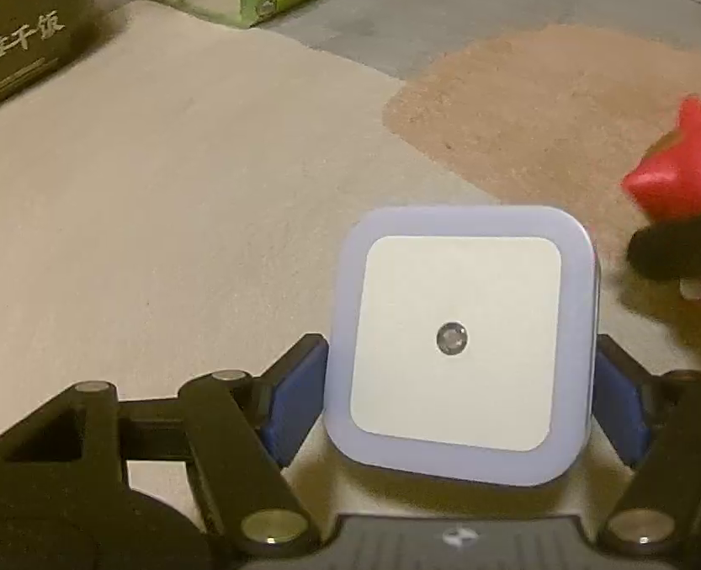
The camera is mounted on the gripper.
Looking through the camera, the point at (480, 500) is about 16.1 centimetres away.
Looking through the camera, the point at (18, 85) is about 33.7 centimetres away.
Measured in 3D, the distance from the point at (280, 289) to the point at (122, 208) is 8.8 centimetres.
